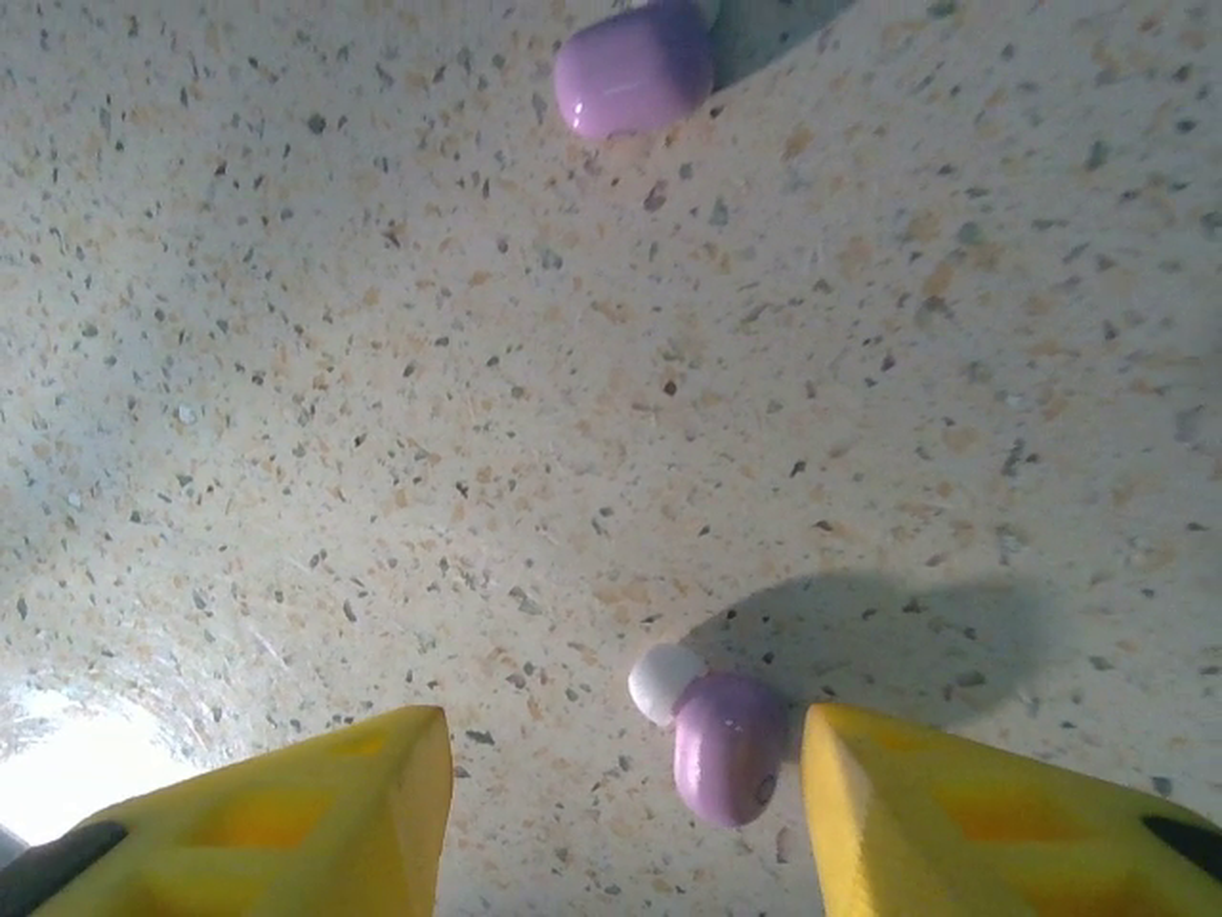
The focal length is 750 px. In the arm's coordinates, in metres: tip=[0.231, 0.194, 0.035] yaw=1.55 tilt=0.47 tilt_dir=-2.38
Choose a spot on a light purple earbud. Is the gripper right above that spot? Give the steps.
Light purple earbud: pixel (732, 721)
Where the gripper would land: (676, 671)
Error right in the picture ≈ 0.010 m
Error up in the picture ≈ -0.003 m
Picture right, in the arm's axes = (cos(yaw), sin(yaw)) = (cos(1.55), sin(1.55)) = (0.021, 1.000)
Picture up, in the arm's axes = (-sin(yaw), cos(yaw)) = (-1.000, 0.021)
Move = error right × picture right + error up × picture up = 0.010 × (0.021, 1.000) + (-0.003) × (-1.000, 0.021) = (0.003, 0.010) m
Goal = tip + move = (0.231, 0.194) + (0.003, 0.010) = (0.234, 0.204) m
Length of the move = √(0.003² + 0.010²) = 0.010 m
Lined up (within 0.02 m)? 0.010 < 0.02, so yes
